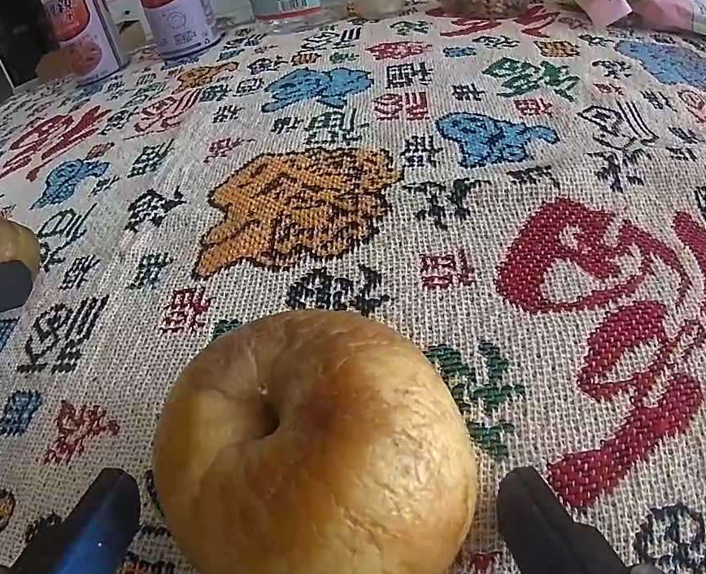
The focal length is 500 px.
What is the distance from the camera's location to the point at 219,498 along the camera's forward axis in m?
0.08

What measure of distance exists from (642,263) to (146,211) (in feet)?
0.73

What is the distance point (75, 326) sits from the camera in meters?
0.18

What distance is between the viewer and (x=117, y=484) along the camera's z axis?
0.301ft

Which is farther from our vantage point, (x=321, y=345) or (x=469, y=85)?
(x=469, y=85)

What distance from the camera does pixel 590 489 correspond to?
11.2 centimetres

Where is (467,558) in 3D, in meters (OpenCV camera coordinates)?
(0.029, 0.064, 0.105)

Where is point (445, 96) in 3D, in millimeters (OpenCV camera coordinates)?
(55, -111, 275)

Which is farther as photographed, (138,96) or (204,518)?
(138,96)

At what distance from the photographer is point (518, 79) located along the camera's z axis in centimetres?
28.7

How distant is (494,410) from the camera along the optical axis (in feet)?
0.44

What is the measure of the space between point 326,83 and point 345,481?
0.29 meters

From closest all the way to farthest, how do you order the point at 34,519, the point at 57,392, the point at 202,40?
1. the point at 34,519
2. the point at 57,392
3. the point at 202,40

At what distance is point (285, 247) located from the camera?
19.6 cm

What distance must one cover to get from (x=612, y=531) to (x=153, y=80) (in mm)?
466

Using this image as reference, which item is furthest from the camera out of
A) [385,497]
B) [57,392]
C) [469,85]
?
[469,85]

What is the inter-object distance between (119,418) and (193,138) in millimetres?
194

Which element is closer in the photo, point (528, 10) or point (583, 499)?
point (583, 499)

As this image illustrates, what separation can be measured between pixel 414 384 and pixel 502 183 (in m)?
0.12

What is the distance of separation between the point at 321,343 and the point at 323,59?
1.018ft

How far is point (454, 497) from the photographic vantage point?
8.8 cm

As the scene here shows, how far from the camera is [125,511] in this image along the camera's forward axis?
0.09 m

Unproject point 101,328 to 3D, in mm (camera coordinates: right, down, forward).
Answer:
(-100, 15, 181)
